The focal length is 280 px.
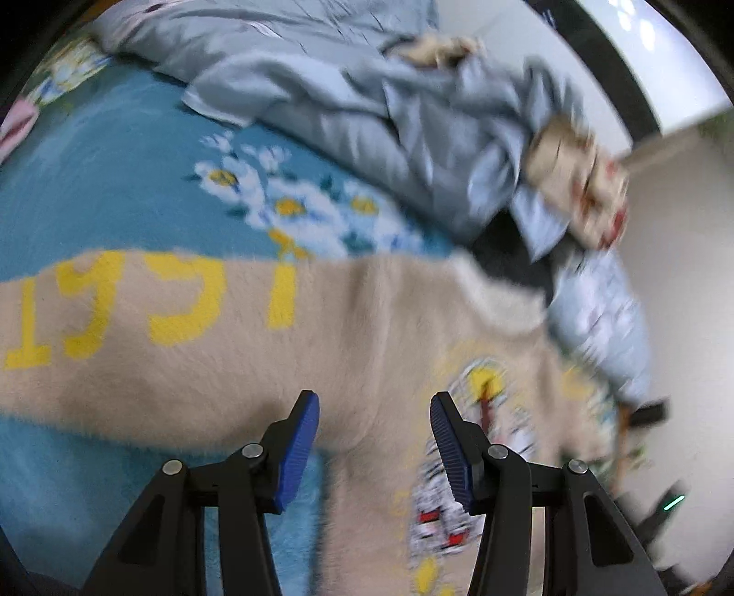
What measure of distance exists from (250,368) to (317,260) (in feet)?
0.302

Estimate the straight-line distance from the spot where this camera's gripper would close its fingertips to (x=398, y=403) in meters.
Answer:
0.063

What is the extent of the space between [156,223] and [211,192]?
0.161 ft

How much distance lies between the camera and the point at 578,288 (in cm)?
35.7

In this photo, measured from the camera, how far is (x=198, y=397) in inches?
5.15

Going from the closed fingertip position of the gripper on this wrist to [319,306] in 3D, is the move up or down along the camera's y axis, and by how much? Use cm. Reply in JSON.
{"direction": "up", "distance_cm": 4.5}

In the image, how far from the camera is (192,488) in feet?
0.191

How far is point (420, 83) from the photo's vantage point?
0.195 m

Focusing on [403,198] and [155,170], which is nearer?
[155,170]

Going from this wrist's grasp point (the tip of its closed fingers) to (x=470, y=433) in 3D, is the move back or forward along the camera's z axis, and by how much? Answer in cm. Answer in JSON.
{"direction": "back", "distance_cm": 4.5}

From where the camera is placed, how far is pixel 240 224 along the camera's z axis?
0.578ft

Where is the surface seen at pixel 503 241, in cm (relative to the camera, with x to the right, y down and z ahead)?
(13.8, -8.3, 26.1)

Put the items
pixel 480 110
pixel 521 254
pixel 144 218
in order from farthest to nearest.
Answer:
pixel 521 254, pixel 480 110, pixel 144 218

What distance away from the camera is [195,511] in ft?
0.181

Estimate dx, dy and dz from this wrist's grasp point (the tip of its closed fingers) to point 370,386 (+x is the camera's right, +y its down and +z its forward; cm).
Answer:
(0.0, 0.8, 5.2)

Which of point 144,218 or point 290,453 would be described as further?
point 144,218

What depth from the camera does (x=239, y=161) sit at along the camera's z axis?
0.616 feet

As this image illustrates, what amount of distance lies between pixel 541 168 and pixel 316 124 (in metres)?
0.211

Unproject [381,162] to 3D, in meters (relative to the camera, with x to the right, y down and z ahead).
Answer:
(0.010, -0.148, 0.231)

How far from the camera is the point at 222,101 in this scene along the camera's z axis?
16.9 centimetres

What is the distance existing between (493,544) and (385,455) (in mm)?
138

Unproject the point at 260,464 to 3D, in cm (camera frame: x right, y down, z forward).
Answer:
(-3.2, 4.1, 6.9)

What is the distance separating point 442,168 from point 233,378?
237 millimetres

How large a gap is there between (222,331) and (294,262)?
2.80 inches

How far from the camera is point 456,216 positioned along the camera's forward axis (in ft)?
0.861

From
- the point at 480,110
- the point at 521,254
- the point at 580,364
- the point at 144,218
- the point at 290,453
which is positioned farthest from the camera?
the point at 580,364

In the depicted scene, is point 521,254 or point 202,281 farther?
point 521,254
